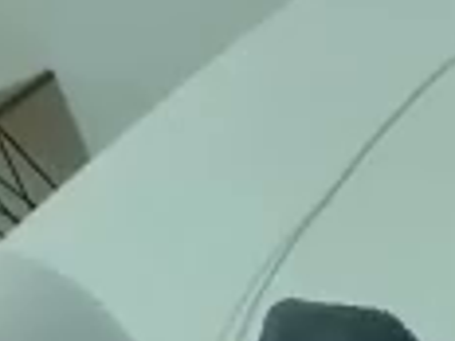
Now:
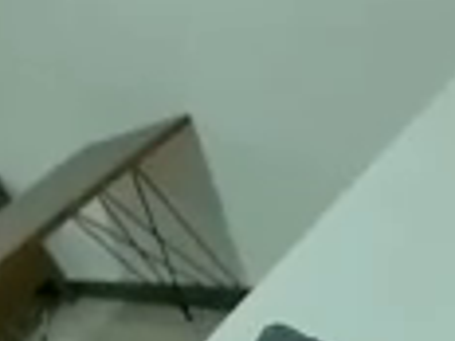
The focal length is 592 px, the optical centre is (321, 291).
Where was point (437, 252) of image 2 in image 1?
[227, 140]
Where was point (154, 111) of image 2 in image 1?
[19, 70]
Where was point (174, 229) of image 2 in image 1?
[47, 196]
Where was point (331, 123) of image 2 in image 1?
[194, 71]
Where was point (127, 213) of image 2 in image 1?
out of view
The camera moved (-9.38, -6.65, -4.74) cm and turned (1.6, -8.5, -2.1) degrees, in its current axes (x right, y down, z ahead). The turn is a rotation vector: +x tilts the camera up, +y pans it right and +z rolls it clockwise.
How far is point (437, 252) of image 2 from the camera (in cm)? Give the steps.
Same point in image 1: (227, 140)
Lens distortion: small
Corrected for the turn = (227, 140) rotated by (-1.6, 8.5, 2.1) degrees = (321, 157)
Parallax in x = 321 - 437 = -116 px
Pixels from centre = 321 - 321 = 0 px
Depth = (focal length * move right - pixels from centre * move ahead) / parallax = (592 * (-9.38) - 0 * (-4.74)) / (-116) = (-5552.96 - 0) / (-116) = -5552.96 / (-116) = 47.9 cm
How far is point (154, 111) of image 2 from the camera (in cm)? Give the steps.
Same point in image 1: (19, 70)
Lens distortion: too large to triangulate
Estimated depth: about 156.5 cm
